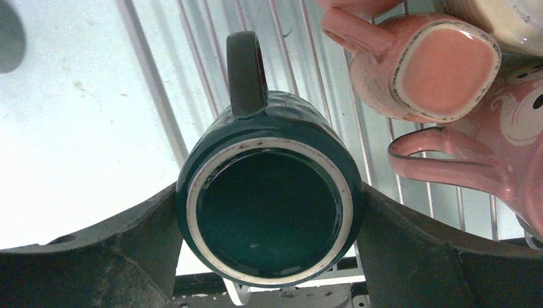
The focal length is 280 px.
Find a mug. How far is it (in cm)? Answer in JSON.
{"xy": [424, 65], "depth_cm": 12.7}
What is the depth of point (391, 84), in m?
0.132
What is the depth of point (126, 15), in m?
0.274
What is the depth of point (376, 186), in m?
0.287
